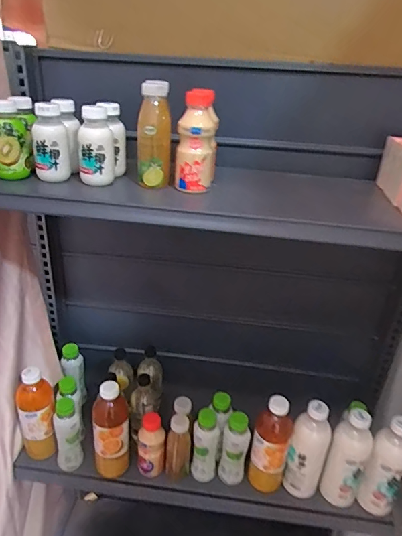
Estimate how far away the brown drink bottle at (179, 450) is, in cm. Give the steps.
Opposite edges: (180, 413), (175, 479)
True size: about 15.4 cm
Size in pixels = sqrt((180 - 175)^2 + (479 - 413)^2) = 66 px
Focal length: about 410 px
Depth = focal length * true size / size in pixels = 410 * 15.4 / 66 = 95.7 cm
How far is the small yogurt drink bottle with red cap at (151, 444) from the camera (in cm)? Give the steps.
Opposite edges: (151, 411), (151, 478)
True size: about 15.6 cm
Size in pixels = 478 - 411 = 67 px
Depth = focal length * true size / size in pixels = 410 * 15.6 / 67 = 95.5 cm
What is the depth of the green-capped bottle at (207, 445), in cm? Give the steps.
Opposite edges: (208, 406), (203, 483)
True size: about 17.8 cm
Size in pixels = sqrt((208 - 203)^2 + (483 - 406)^2) = 77 px
Depth = focal length * true size / size in pixels = 410 * 17.8 / 77 = 94.8 cm
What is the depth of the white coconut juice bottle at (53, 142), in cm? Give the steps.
Opposite edges: (47, 101), (54, 182)
True size: about 13.8 cm
Size in pixels = sqrt((54 - 47)^2 + (182 - 101)^2) = 81 px
Depth = focal length * true size / size in pixels = 410 * 13.8 / 81 = 69.9 cm
